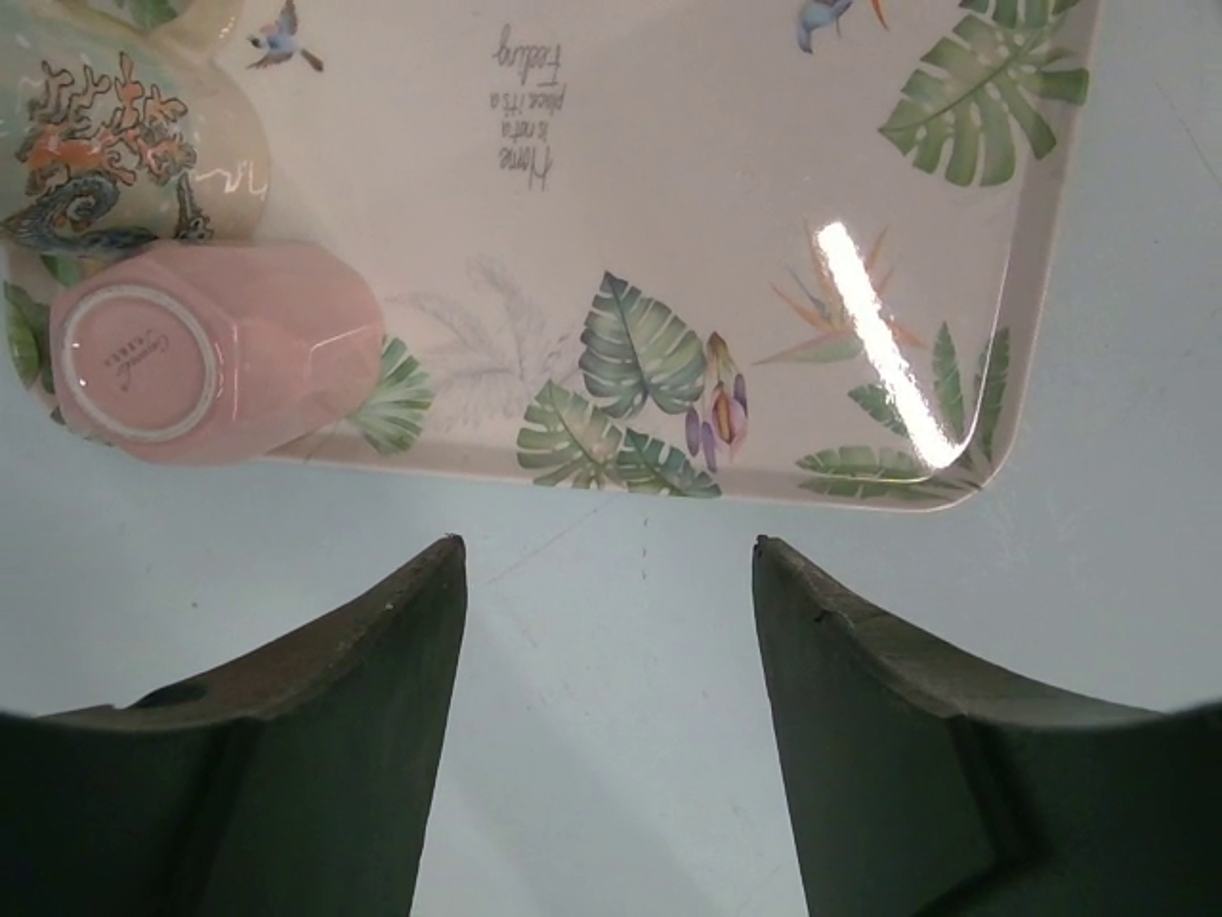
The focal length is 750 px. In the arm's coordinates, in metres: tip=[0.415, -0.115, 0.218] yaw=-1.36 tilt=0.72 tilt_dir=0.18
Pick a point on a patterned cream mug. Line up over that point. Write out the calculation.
Patterned cream mug: at (134, 144)
Where the gripper would land: (603, 430)
Error right in the picture ≈ -0.149 m
Error up in the picture ≈ 0.106 m
Picture right, in the arm's axes = (cos(yaw), sin(yaw)) = (cos(-1.36), sin(-1.36)) = (0.209, -0.978)
Picture up, in the arm's axes = (-sin(yaw), cos(yaw)) = (0.978, 0.209)
Move = error right × picture right + error up × picture up = -0.149 × (0.209, -0.978) + 0.106 × (0.978, 0.209) = (0.073, 0.168) m
Goal = tip + move = (0.415, -0.115) + (0.073, 0.168) = (0.488, 0.053) m
Length of the move = √(0.073² + 0.168²) = 0.183 m
Lined up to begin with (within 0.02 m)? 0.183 ≥ 0.02, so no
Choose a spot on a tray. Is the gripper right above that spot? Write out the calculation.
Tray: at (711, 247)
Where the gripper would land: (603, 430)
Error right in the picture ≈ 0.049 m
Error up in the picture ≈ 0.082 m
Picture right, in the arm's axes = (cos(yaw), sin(yaw)) = (cos(-1.36), sin(-1.36)) = (0.209, -0.978)
Picture up, in the arm's axes = (-sin(yaw), cos(yaw)) = (0.978, 0.209)
Move = error right × picture right + error up × picture up = 0.049 × (0.209, -0.978) + 0.082 × (0.978, 0.209) = (0.090, -0.031) m
Goal = tip + move = (0.415, -0.115) + (0.090, -0.031) = (0.505, -0.146) m
Length of the move = √(0.090² + (-0.031)²) = 0.095 m
Lined up (within 0.02 m)? 0.095 ≥ 0.02, so no
